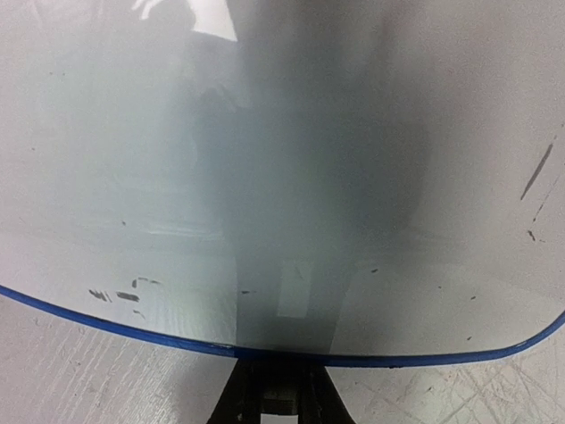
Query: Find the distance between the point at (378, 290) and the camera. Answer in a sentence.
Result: I'd say 10.6 cm.
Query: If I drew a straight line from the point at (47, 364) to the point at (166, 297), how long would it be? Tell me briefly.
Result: approx 6.9 cm
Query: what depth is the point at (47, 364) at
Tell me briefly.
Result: About 9.5 cm.
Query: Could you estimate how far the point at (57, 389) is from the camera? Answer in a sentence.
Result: The camera is 9.2 cm from the point at (57, 389).
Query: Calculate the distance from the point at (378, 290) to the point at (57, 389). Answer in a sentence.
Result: It's about 14.1 cm.
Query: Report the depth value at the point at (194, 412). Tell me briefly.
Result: Somewhere near 9.9 cm.
